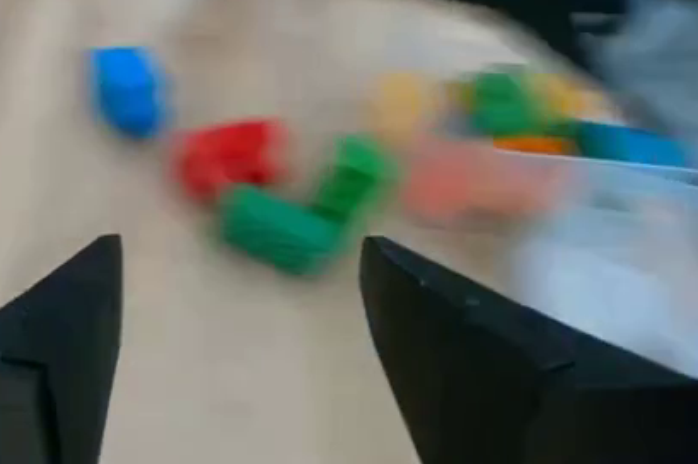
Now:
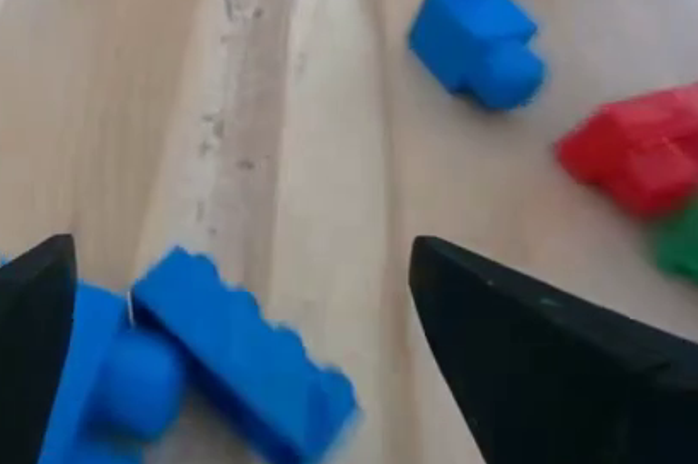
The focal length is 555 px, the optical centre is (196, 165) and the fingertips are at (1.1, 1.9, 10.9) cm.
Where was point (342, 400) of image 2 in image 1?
out of view
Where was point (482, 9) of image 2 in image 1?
[123, 68]
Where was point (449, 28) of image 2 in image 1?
[103, 80]
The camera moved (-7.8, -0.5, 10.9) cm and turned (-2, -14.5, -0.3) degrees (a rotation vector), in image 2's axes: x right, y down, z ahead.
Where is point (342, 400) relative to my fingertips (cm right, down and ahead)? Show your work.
Match in image 1: out of view, so can't triangulate
Depth by eye ~ 13.6 cm
Right of the camera = (x - centre x) * depth / focal length = (342 - 196) * 13.6 / 555 = 3.6 cm
Down from the camera = (y - centre y) * depth / focal length = (400 - 165) * 13.6 / 555 = 5.8 cm
From the fingertips = (right, down, depth) - fingertips = (3.6, 5.8, 13.6) - (1.1, 1.9, 10.9) = (2.5, 3.9, 2.7) cm
Is that point where the fingertips would close? no
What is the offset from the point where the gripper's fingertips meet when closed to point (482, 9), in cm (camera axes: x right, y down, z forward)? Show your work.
Match in image 1: (123, 68)
Lens distortion: small
Without the rotation = (123, 68) rotated by (2, 14.5, 0.3) degrees = (265, 48)
Parallax in x = 265 - 482 = -217 px
Pixels from centre = 265 - 196 = 69 px
Depth = (focal length * move right - pixels from centre * move ahead) / parallax = (555 * (-7.8) - 69 * 10.9) / (-217) = (-4329 - 752.1) / (-217) = -5081.1 / (-217) = 23.4 cm
Right of the camera = (x - centre x) * depth / focal length = (482 - 196) * 23.4 / 555 = 12.1 cm
Down from the camera = (y - centre y) * depth / focal length = (9 - 165) * 23.4 / 555 = -6.6 cm
From the fingertips = (right, down, depth) - fingertips = (12.1, -6.6, 23.4) - (1.1, 1.9, 10.9) = (11.0, -8.5, 12.5) cm
Is that point where the fingertips would close? no
